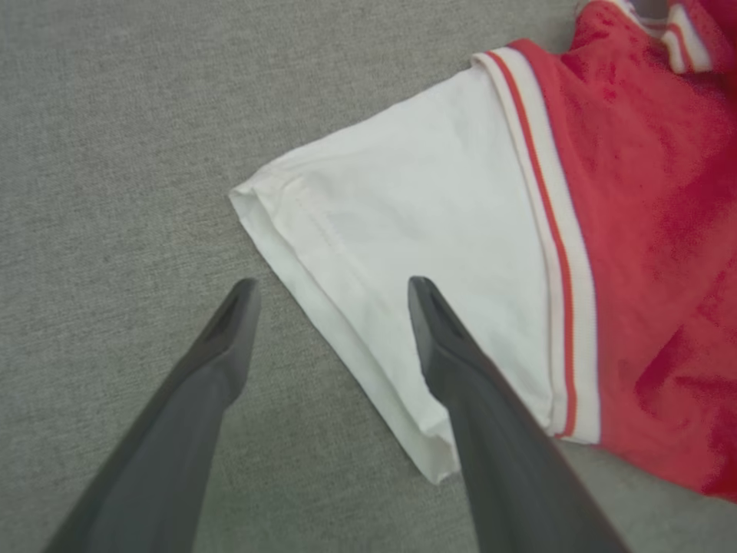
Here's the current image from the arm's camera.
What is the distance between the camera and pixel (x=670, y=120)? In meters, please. 0.179
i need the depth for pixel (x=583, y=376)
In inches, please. 5.7
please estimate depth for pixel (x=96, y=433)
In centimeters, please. 11.5
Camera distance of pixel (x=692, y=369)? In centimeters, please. 15.0
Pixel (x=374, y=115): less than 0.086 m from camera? no
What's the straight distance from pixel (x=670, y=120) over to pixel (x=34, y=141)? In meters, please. 0.270
